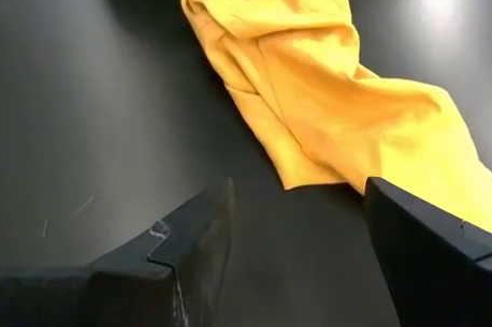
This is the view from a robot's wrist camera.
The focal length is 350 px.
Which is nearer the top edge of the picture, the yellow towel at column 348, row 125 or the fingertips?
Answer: the yellow towel at column 348, row 125
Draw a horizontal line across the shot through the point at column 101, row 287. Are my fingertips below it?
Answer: no
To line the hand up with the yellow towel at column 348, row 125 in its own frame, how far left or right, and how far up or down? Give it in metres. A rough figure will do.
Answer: right by 0.04 m, down by 0.03 m
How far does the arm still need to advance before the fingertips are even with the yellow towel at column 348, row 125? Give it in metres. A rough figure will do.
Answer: 0.15 m
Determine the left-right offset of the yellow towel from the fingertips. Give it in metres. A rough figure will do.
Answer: right by 0.04 m
